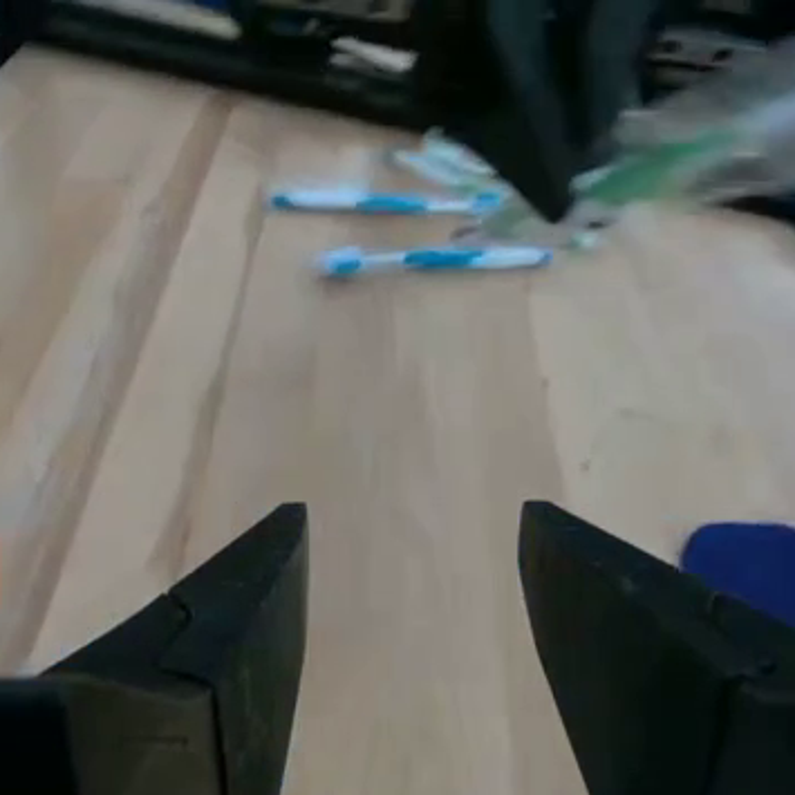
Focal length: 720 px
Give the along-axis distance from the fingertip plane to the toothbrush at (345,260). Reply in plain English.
383 millimetres along the approach axis.
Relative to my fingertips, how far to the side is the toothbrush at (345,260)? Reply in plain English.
It's 8 millimetres to the left.
